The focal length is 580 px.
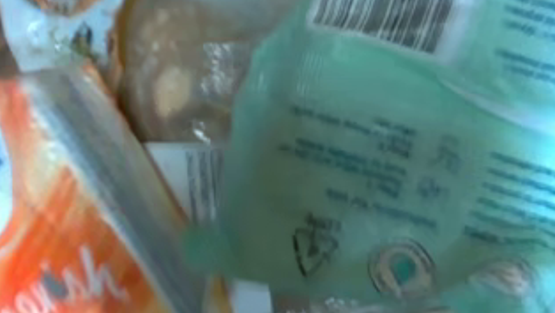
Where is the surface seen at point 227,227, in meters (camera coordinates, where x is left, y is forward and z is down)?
(0.011, 0.119, 0.015)

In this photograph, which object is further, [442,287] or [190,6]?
[190,6]

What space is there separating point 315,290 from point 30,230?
6.1 cm

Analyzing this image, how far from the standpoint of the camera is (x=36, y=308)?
0.394 ft

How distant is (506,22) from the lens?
0.11 meters

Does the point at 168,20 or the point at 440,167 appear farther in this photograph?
the point at 168,20

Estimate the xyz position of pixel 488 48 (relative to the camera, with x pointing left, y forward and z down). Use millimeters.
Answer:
(-38, 109, -20)

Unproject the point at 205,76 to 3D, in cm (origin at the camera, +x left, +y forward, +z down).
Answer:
(1.7, 13.4, -1.8)

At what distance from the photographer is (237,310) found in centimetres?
14.0

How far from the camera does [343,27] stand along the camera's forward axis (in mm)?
112

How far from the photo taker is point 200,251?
0.13m

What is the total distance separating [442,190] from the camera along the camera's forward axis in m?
0.11

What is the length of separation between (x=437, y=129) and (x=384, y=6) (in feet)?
0.08

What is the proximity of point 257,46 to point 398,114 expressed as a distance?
0.130 ft

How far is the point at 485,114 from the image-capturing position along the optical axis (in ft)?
0.36

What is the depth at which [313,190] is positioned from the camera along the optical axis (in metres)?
0.11

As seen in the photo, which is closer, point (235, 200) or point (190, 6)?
point (235, 200)

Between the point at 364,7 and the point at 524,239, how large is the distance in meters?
0.05

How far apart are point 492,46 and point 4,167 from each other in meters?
0.10

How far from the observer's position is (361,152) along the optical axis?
0.361 feet

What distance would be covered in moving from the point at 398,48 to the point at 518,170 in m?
0.03
